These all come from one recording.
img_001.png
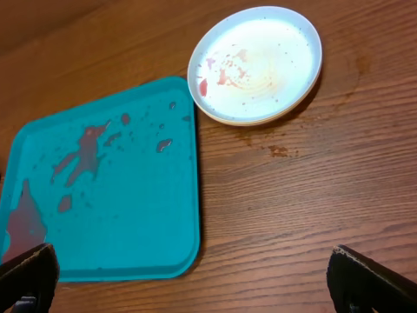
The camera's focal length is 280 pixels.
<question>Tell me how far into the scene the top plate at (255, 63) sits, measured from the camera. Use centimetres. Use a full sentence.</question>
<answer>In this image, the depth of the top plate at (255, 63) is roughly 40.9 centimeters.</answer>
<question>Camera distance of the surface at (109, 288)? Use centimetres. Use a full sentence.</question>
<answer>The camera sees the surface at (109, 288) at a depth of 38.8 centimeters.</answer>
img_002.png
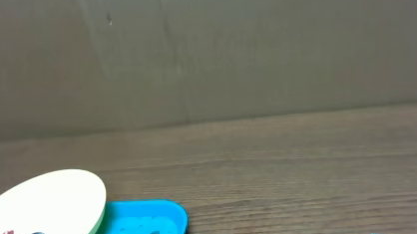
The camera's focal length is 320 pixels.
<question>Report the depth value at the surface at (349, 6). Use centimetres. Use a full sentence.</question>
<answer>Relative to the camera, the surface at (349, 6) sits at a depth of 52.0 centimeters.</answer>
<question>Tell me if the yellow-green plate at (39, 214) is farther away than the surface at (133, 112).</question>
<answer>No</answer>
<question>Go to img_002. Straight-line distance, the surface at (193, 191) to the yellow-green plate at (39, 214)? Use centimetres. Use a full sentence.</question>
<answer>The straight-line distance between the surface at (193, 191) and the yellow-green plate at (39, 214) is 21.0 centimeters.</answer>
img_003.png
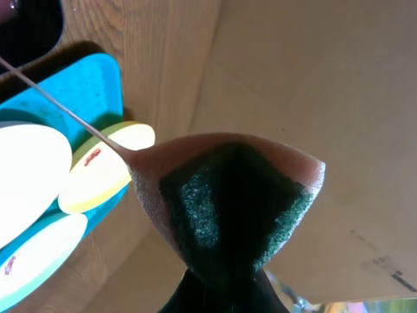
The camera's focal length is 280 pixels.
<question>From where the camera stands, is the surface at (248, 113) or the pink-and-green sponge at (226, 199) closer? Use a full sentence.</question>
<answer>Between the pink-and-green sponge at (226, 199) and the surface at (248, 113), the nearer to the camera turns out to be the pink-and-green sponge at (226, 199).</answer>
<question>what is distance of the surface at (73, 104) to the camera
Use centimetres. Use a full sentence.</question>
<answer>From where the picture was taken, the surface at (73, 104) is about 33.5 centimeters away.</answer>
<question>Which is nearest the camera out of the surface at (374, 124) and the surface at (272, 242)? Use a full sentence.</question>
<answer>Looking at the surface at (374, 124) and the surface at (272, 242), what sits nearer the lens is the surface at (272, 242).</answer>
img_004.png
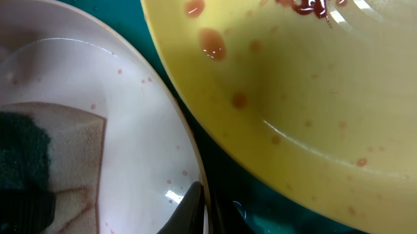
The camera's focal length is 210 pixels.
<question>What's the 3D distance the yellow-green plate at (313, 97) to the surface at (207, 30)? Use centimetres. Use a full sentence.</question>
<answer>Measured point to point, the yellow-green plate at (313, 97) and the surface at (207, 30) are 5.2 centimeters apart.</answer>
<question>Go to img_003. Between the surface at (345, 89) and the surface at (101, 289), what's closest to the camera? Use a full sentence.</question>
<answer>Looking at the surface at (345, 89) and the surface at (101, 289), what sits nearer the lens is the surface at (345, 89).</answer>
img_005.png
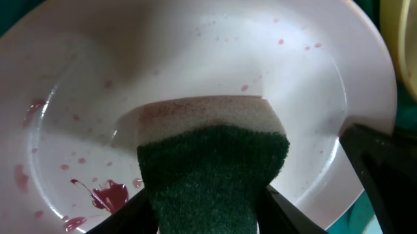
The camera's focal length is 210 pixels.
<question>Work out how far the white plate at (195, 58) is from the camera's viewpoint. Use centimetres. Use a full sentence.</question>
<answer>From where the picture was taken, the white plate at (195, 58) is about 8.6 centimeters away.</answer>
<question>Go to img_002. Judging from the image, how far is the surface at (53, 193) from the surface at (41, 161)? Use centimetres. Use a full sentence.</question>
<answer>The surface at (53, 193) and the surface at (41, 161) sit about 20.9 centimeters from each other.</answer>
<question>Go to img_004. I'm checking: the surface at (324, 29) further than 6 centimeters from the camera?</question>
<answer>Yes</answer>
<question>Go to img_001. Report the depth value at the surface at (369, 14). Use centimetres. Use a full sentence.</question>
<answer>From the lens, the surface at (369, 14) is about 38.2 centimeters away.</answer>
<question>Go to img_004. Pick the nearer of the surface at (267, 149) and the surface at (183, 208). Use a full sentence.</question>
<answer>Out of the surface at (267, 149) and the surface at (183, 208), closest to the camera is the surface at (183, 208).</answer>
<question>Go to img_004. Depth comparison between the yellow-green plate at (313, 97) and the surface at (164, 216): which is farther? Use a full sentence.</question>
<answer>Out of the yellow-green plate at (313, 97) and the surface at (164, 216), the one further from the camera is the surface at (164, 216).</answer>
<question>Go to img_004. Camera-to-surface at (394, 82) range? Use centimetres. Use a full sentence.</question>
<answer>Along the camera's viewing axis, the surface at (394, 82) is 7.7 centimeters out.</answer>
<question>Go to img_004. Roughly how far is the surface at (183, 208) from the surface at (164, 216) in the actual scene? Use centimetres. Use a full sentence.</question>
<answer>The vector from the surface at (183, 208) to the surface at (164, 216) has a length of 4.7 centimeters.</answer>
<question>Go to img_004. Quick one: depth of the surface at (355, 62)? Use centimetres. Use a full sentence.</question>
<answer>The range from the camera to the surface at (355, 62) is 7.9 centimeters.</answer>
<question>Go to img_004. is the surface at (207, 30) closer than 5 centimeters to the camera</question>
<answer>No</answer>
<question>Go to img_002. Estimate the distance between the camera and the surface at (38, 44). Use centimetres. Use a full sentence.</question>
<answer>The distance between the lens and the surface at (38, 44) is 63.9 centimeters.</answer>
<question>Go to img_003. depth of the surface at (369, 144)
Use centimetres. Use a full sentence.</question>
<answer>The camera is separated from the surface at (369, 144) by 51.3 centimeters.</answer>
